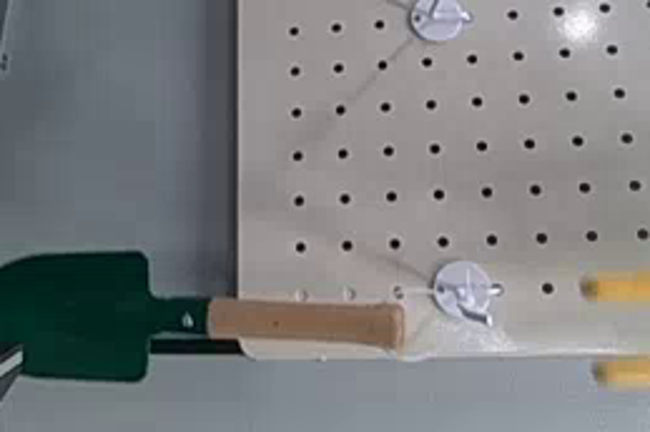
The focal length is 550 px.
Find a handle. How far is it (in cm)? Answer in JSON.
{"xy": [340, 322], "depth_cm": 24.0}
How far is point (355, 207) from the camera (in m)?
0.341
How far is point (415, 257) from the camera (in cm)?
33.0
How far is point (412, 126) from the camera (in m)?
0.348
